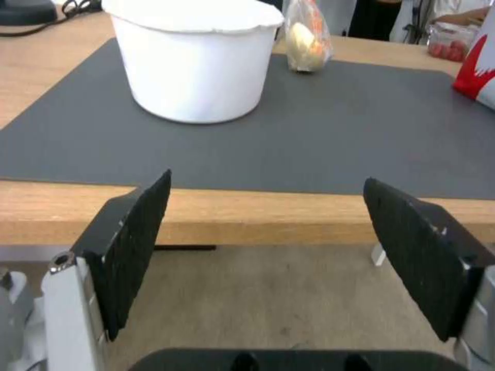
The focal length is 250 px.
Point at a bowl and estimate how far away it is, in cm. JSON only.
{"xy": [196, 57], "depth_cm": 26.1}
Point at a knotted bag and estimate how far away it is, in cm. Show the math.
Position in the image: (307, 38)
Opposite edges: (284, 37), (329, 34)
Apparent size = √((329 - 284)² + (37 - 34)²) = 45 px
Actual size ≈ 8.7 cm
Depth = focal length · actual size / apparent size = 250 · 8.7 / 45 = 48.3 cm
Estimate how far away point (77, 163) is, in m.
0.244
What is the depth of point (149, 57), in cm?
26.6
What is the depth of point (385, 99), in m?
0.450
